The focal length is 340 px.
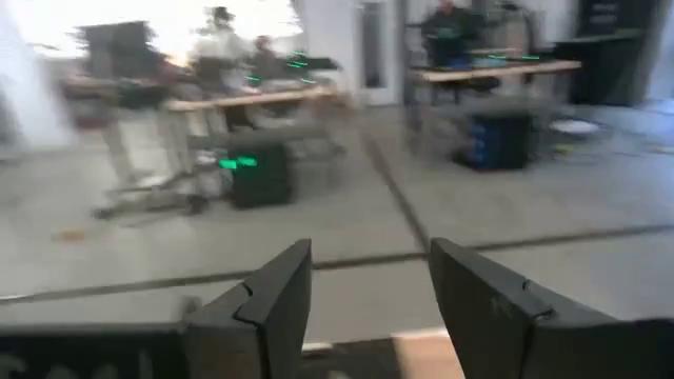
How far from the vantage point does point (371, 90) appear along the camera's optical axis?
5116 mm

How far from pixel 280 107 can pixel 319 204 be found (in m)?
0.900

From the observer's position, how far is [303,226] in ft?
7.890

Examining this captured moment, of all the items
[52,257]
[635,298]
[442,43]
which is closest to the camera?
[635,298]

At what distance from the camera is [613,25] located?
11.398 ft

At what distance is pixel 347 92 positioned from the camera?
199.32 inches

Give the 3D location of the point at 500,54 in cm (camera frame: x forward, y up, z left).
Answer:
(306.0, 123.8, -147.4)

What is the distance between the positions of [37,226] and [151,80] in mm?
1537

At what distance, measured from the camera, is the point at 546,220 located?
216.9 cm

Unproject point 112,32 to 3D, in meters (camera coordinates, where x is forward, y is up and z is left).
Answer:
(2.601, 1.227, 1.742)

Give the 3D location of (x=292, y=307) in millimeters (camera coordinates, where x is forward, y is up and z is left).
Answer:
(78, -27, 10)

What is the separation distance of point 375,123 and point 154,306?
4.103m

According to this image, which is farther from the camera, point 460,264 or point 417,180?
point 417,180

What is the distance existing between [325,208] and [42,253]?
6.655 ft

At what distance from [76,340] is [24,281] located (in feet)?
9.206

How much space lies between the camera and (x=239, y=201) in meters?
2.769

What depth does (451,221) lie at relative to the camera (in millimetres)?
2271

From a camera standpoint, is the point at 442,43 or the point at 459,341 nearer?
the point at 459,341

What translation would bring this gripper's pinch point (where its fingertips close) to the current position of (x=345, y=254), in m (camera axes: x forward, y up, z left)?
(1.913, -0.356, -0.038)

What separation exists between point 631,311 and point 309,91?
2.305m

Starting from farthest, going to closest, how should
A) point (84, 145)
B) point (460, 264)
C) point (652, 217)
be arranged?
point (84, 145)
point (652, 217)
point (460, 264)

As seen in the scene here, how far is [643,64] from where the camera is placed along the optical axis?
395.4 cm

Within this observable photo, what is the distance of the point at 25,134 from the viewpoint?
4.730 m

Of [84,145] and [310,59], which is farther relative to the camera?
[84,145]

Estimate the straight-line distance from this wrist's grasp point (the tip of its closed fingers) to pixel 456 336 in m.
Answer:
0.035

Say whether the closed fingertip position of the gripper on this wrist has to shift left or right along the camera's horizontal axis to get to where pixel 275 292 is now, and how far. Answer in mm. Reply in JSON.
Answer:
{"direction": "left", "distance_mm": 23}

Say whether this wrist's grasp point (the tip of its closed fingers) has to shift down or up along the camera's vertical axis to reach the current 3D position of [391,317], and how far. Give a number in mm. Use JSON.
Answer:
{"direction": "down", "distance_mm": 544}
